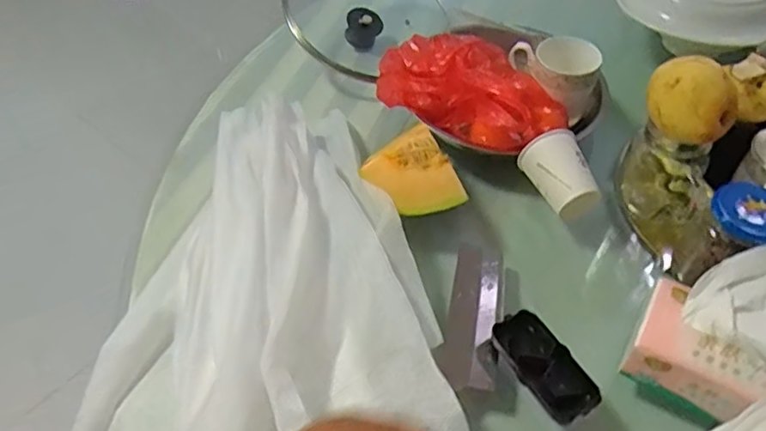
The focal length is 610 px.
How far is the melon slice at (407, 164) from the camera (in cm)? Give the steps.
Edges: (400, 134), (453, 208)
Real size ≈ 10.4 cm
Size in the image = √((453 − 400)² + (208 − 134)²) = 91 px
Distance = focal length × real size ÷ size in the image = 610 × 10.4 ÷ 91 = 69.7 cm
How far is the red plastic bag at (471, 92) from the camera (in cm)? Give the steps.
Edges: (390, 48), (565, 128)
Real size ≈ 24.5 cm
Size in the image = √((565 − 390)² + (128 − 48)²) = 192 px
Distance = focal length × real size ÷ size in the image = 610 × 24.5 ÷ 192 = 77.8 cm
